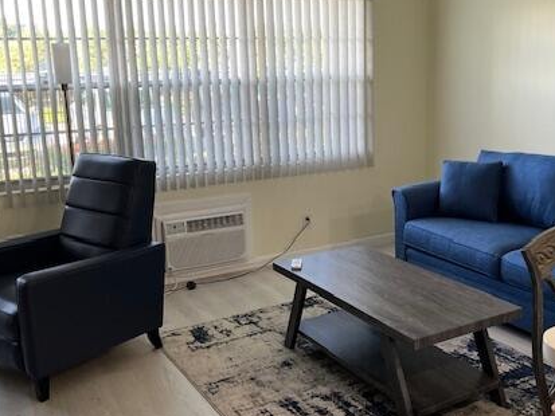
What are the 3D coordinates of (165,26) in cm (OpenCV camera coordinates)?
(-74, -121, 414)

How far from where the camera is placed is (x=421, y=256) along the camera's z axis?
4083 mm

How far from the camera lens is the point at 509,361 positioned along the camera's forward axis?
3.10 meters

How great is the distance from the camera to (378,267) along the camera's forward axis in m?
3.22

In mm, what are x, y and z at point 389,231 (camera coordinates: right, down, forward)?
(948, 198, 5299)

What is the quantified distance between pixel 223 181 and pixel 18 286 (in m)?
1.95

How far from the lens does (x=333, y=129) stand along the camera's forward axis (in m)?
4.84

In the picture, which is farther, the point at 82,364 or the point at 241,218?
the point at 241,218

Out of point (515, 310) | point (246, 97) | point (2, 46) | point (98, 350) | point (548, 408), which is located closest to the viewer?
point (548, 408)

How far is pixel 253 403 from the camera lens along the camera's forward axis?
2.84 metres

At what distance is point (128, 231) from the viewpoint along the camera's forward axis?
3209 mm

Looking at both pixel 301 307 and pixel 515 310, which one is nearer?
pixel 515 310

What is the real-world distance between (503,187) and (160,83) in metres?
2.38

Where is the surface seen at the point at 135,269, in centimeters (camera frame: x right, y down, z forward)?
(-71, 30, 317)

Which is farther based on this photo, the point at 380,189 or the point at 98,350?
the point at 380,189

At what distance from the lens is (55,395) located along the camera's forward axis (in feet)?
9.80

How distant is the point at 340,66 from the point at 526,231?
1.90 m

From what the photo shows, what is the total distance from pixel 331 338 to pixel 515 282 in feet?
3.43

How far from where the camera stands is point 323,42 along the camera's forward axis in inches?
184

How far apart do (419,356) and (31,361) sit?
1.77 meters

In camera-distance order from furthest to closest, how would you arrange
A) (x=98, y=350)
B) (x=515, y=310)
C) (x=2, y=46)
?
(x=2, y=46)
(x=98, y=350)
(x=515, y=310)

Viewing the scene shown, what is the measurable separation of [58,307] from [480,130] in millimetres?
3366

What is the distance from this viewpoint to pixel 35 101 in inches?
152
